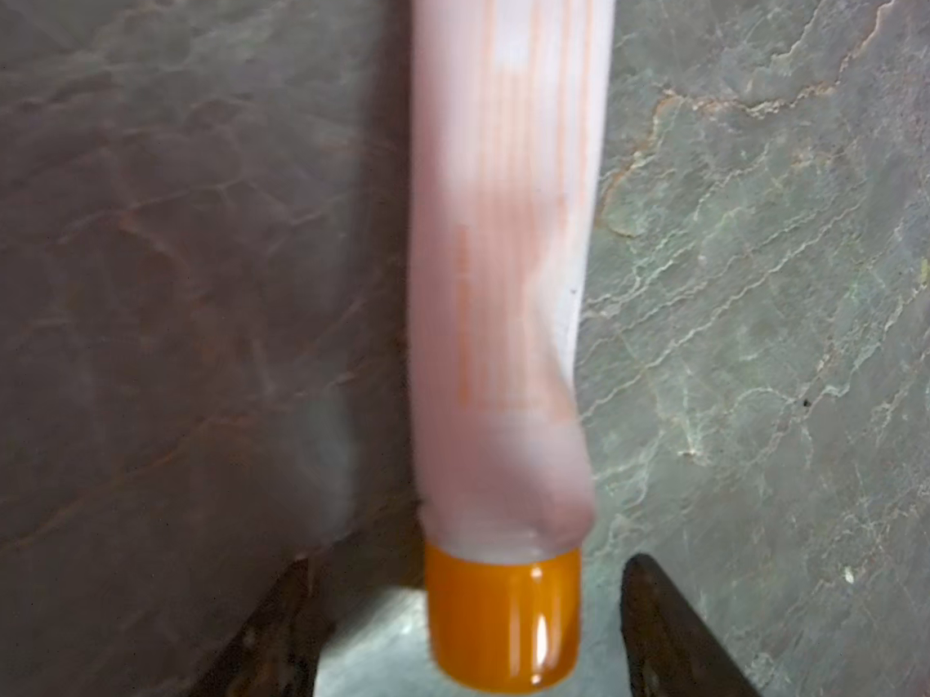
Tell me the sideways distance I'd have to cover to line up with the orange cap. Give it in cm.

0.5 centimeters to the right

